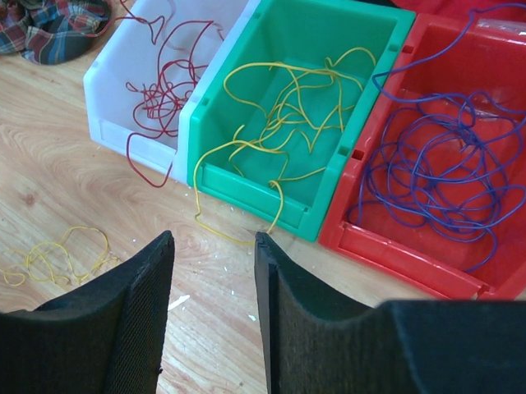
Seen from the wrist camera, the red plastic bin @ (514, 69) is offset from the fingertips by 20 cm right.
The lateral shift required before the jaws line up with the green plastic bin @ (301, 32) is 7 cm right.
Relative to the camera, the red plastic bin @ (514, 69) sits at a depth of 24 cm.
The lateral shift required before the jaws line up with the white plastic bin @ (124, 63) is 10 cm left.
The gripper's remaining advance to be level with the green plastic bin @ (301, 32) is 23 cm.
